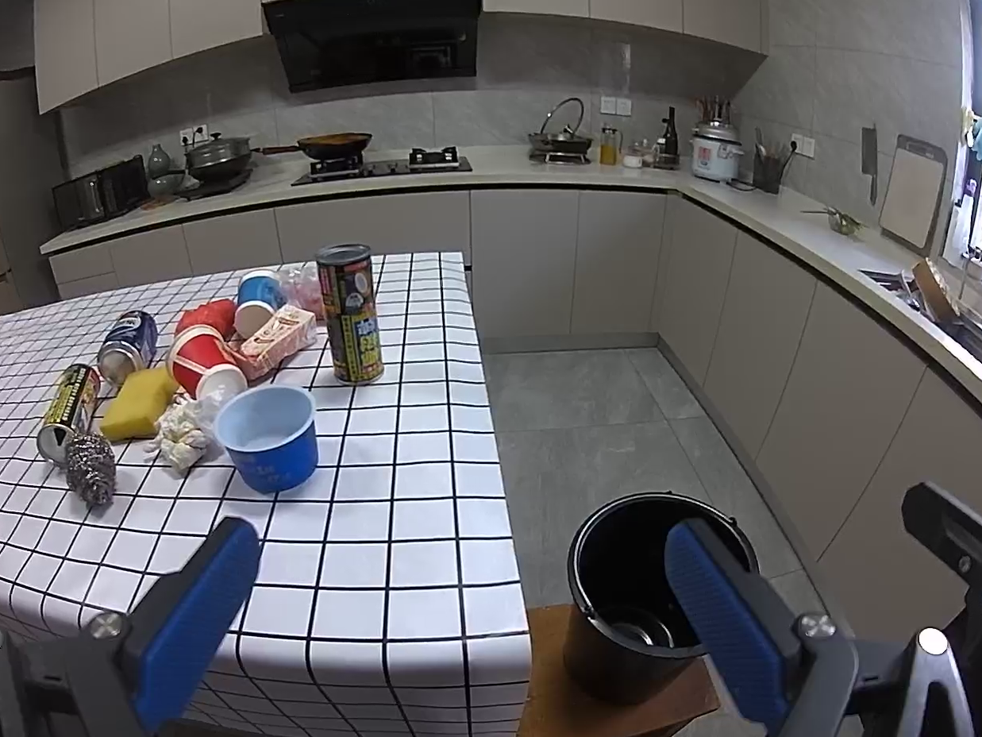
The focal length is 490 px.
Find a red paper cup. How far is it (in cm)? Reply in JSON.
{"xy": [200, 362], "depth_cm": 41.6}
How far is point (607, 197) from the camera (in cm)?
176.4
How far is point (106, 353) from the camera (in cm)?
44.6
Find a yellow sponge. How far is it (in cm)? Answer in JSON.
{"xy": [147, 391], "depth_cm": 43.4}
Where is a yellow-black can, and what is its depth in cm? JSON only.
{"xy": [345, 276], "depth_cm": 41.2}
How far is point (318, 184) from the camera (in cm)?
170.7
